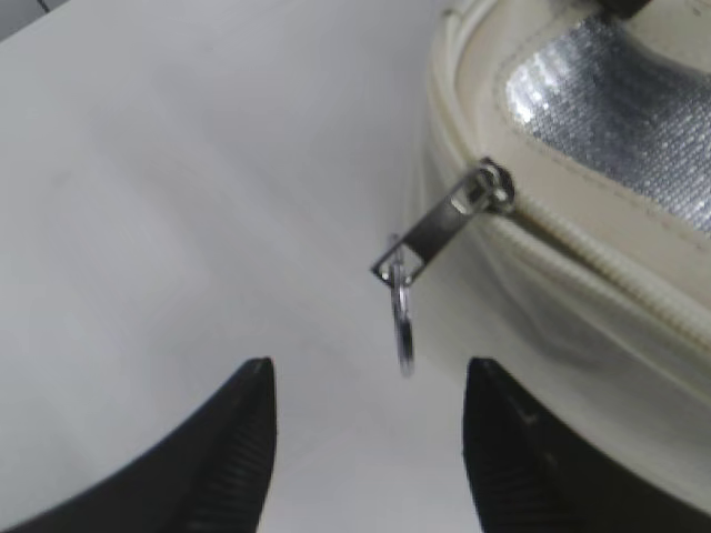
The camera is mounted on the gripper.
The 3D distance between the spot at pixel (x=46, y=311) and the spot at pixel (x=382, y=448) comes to 16 cm.
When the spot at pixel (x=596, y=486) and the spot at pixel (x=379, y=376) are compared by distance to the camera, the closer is the spot at pixel (x=596, y=486).
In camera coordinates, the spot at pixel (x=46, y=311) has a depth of 25 cm.
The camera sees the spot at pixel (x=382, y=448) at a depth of 22 cm.
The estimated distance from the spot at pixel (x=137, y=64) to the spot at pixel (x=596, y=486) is 31 cm.
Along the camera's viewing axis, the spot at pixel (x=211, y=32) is 31 cm out.
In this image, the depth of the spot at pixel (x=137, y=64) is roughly 30 cm.
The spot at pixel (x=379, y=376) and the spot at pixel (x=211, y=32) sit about 21 cm from each other.
